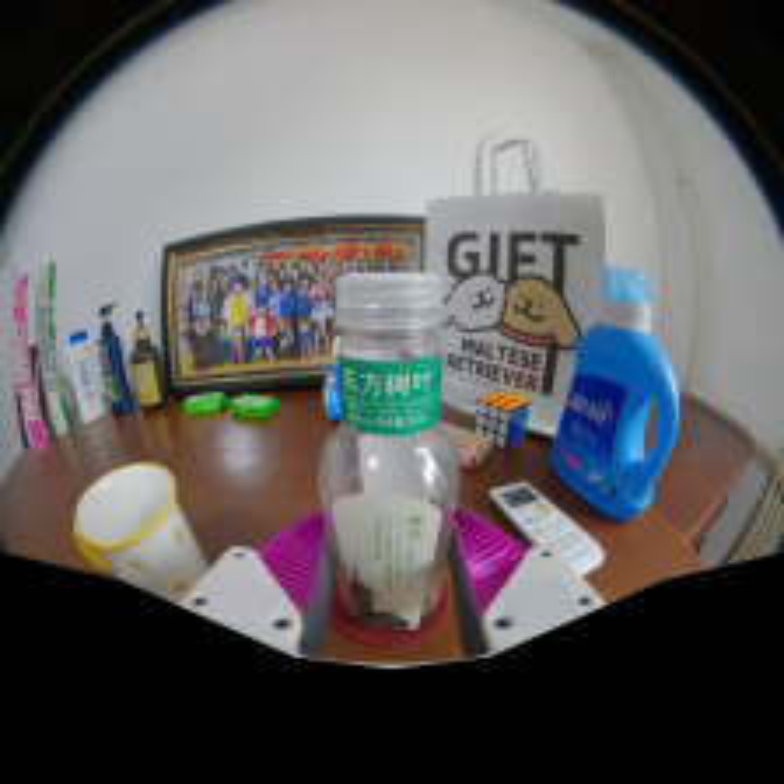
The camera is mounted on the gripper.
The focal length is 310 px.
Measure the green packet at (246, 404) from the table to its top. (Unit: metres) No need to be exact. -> 0.02 meters.
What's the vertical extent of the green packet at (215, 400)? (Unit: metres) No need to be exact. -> 0.02 meters.
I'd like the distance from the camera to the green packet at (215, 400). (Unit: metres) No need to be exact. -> 0.49 meters.
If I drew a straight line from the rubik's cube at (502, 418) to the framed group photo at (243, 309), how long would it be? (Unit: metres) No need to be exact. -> 0.51 meters.
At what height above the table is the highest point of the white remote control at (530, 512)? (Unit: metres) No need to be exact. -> 0.02 meters.
